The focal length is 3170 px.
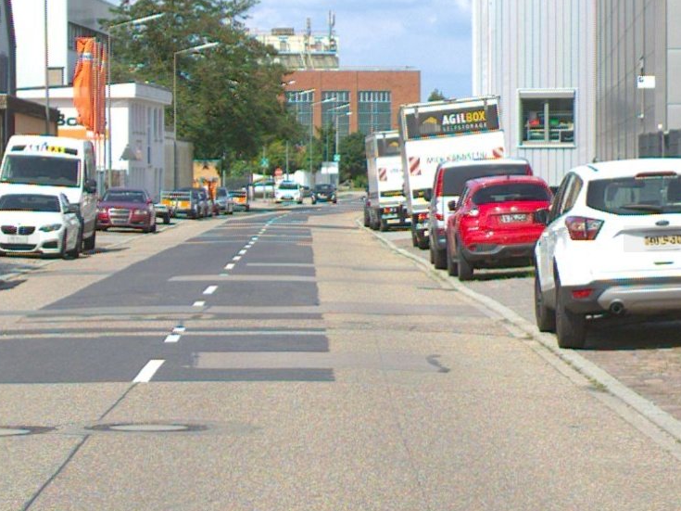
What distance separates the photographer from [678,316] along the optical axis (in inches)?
1132

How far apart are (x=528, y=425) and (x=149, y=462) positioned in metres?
4.03

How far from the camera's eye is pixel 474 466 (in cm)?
1756

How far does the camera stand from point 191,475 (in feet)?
54.3

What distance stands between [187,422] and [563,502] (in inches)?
188

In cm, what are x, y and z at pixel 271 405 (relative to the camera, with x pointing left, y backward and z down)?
(47, -2128, 100)

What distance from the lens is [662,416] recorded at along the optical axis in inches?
848

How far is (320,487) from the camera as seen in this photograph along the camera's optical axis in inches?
638

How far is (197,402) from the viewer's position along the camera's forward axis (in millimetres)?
21736

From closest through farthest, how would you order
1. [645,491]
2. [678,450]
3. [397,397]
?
[645,491]
[678,450]
[397,397]

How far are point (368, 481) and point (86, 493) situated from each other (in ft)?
5.46

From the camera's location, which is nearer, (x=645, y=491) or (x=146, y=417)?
(x=645, y=491)

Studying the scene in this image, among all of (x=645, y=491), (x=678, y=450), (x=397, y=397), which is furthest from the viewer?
(x=397, y=397)

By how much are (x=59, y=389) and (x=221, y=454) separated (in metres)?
5.51

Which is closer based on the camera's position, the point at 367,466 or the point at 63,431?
the point at 367,466

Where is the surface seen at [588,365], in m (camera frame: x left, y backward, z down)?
(-2.14, -27.39, 0.95)

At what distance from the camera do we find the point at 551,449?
18.7 m

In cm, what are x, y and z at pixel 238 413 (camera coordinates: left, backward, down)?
(67, -2092, 103)

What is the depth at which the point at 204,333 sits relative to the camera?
31576 mm

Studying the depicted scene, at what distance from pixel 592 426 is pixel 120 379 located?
507 centimetres

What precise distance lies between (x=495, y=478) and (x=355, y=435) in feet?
8.02

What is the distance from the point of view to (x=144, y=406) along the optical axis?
2107cm

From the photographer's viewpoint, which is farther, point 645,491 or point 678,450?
point 678,450
